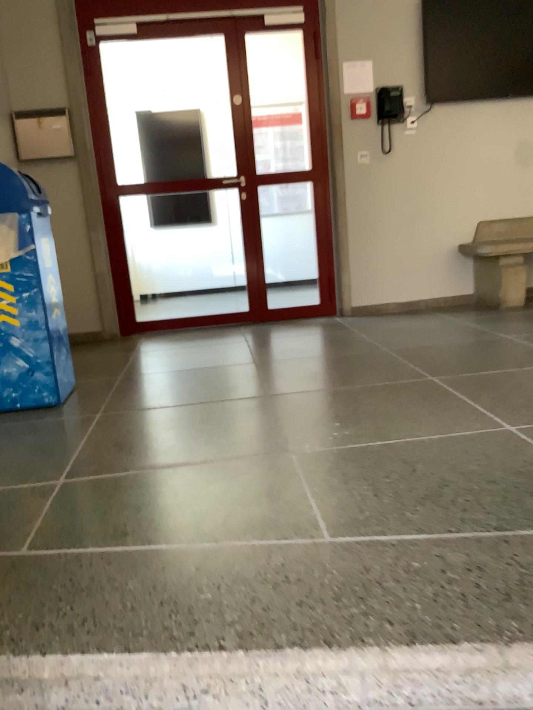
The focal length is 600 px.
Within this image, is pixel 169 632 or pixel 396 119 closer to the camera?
pixel 169 632

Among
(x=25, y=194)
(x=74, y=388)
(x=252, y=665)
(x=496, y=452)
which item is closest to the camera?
(x=252, y=665)

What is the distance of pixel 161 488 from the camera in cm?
173

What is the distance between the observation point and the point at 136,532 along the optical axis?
1.48 meters

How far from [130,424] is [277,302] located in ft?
8.69

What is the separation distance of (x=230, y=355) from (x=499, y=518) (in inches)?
86.3

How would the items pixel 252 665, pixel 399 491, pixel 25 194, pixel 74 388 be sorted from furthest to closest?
pixel 74 388 > pixel 25 194 > pixel 399 491 > pixel 252 665

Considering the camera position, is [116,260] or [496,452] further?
[116,260]

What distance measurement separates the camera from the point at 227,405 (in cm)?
246

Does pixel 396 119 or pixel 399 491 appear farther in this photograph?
pixel 396 119

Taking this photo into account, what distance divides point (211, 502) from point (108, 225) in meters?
3.17

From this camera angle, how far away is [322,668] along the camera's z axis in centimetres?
106

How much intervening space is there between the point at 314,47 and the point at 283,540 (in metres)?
3.89

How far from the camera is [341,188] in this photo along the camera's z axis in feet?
14.4

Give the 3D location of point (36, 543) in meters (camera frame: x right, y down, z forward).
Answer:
(-0.56, 0.48, 1.47)

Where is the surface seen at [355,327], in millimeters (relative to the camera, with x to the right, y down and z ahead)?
(593, -131, 3934)

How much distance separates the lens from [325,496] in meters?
1.59

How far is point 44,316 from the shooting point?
267cm

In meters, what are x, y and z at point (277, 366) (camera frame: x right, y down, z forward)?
(0.06, 0.10, 3.04)

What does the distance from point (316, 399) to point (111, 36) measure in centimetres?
321

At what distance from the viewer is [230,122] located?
4.34m

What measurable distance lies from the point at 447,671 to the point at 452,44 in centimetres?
435

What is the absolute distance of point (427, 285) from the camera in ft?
15.1
